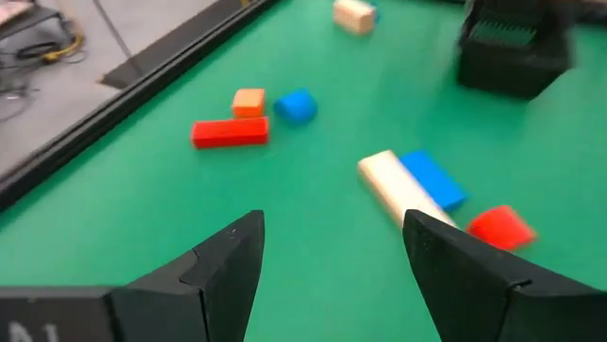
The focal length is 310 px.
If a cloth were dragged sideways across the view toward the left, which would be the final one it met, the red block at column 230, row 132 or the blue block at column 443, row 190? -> the red block
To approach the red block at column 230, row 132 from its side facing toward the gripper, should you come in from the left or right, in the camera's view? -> right
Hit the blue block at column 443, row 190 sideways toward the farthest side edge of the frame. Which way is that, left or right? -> left
